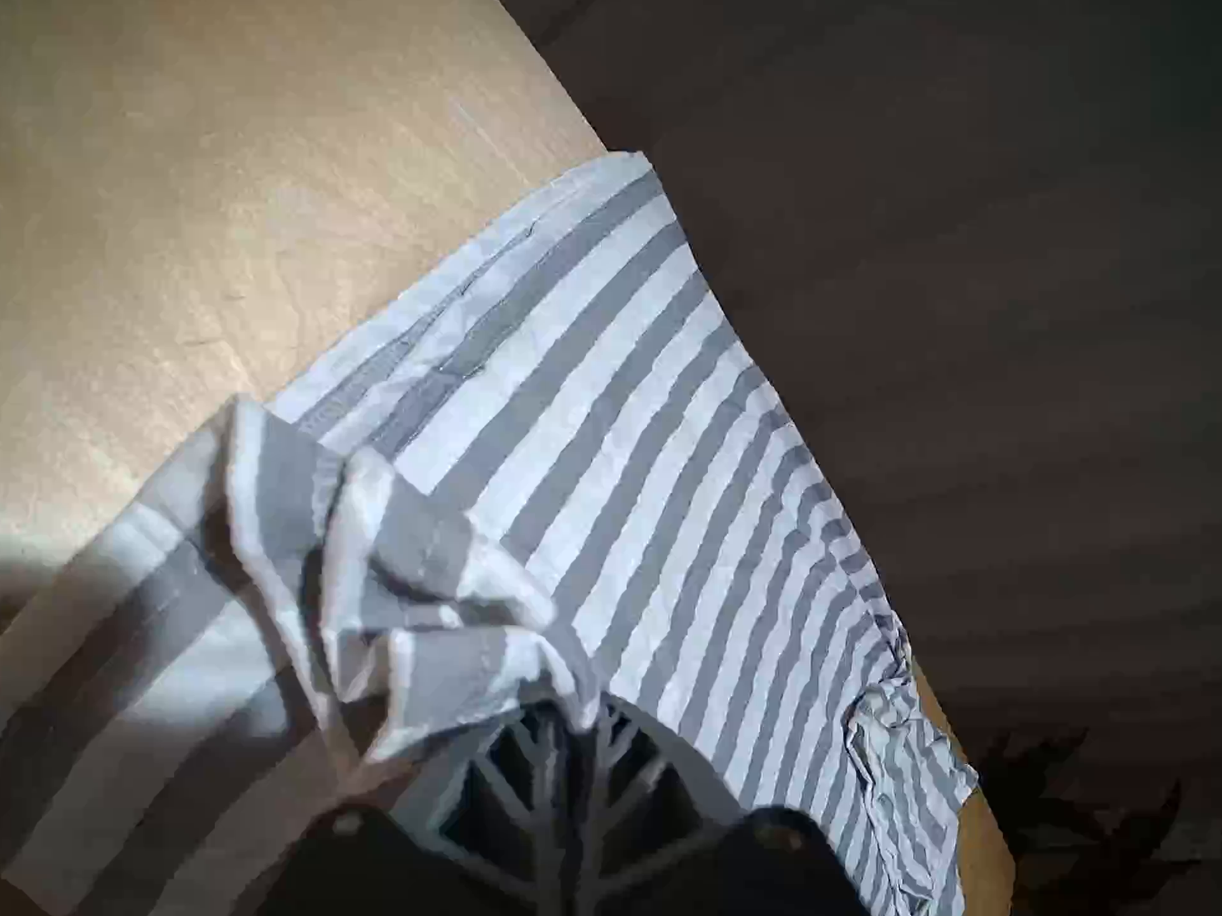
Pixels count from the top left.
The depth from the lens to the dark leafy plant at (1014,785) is 1171 mm.
